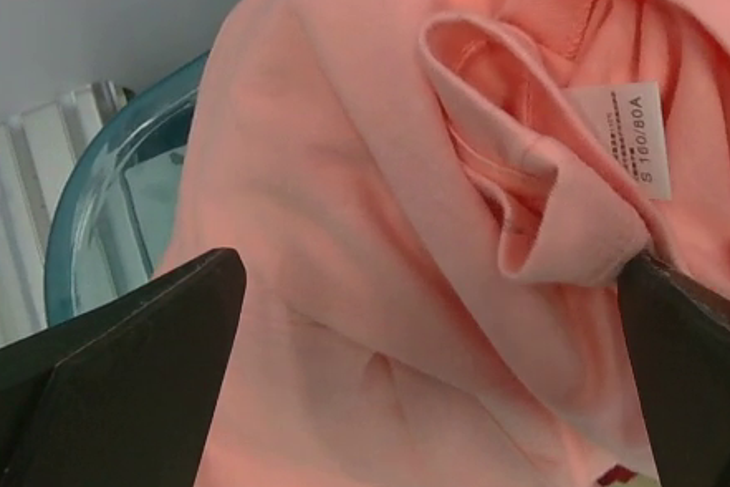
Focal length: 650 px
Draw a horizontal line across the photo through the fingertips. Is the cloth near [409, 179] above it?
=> Yes.
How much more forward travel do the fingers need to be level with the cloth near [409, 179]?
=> Looks like 1.5 cm.
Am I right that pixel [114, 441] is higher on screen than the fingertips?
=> No.
